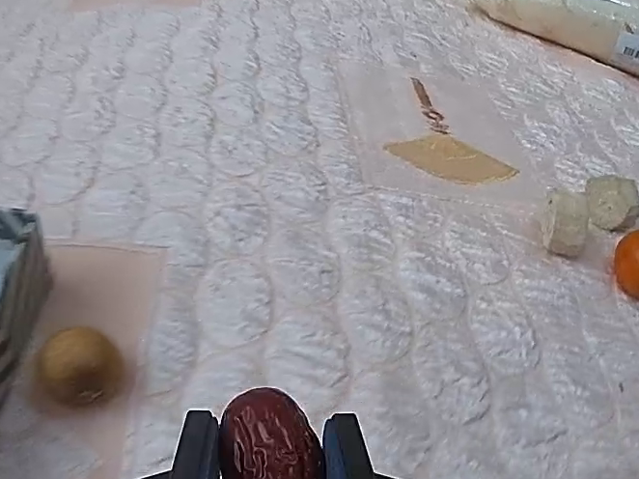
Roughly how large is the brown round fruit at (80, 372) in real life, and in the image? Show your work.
Actual size ~ 2.6 cm
Edge pixels: (80, 326), (80, 406)
Size in the image = 406 - 326 = 80 px
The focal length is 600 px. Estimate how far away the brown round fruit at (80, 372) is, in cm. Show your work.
Distance from the camera = focal length * actual size / size in the image = 600 * 2.6 / 80 = 19.5 cm
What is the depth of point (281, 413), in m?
0.12
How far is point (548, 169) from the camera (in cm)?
31.3
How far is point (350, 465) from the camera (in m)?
0.10
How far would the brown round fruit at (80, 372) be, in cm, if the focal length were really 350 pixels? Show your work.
Distance from the camera = focal length * actual size / size in the image = 350 * 2.6 / 80 = 11.4 cm
